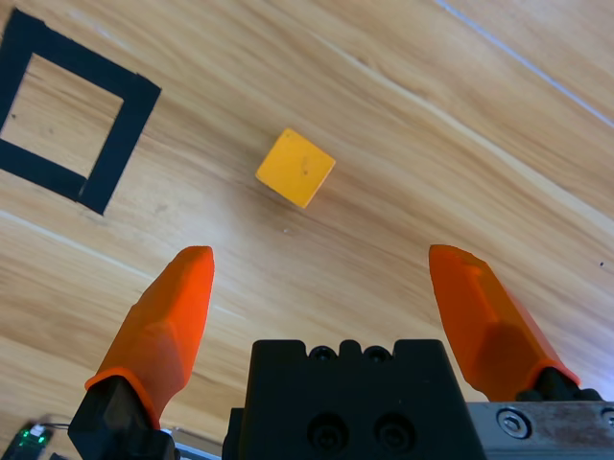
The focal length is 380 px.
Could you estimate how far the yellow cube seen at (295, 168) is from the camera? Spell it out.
Two hundred fifty millimetres.
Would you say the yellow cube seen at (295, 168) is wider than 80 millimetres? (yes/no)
No.
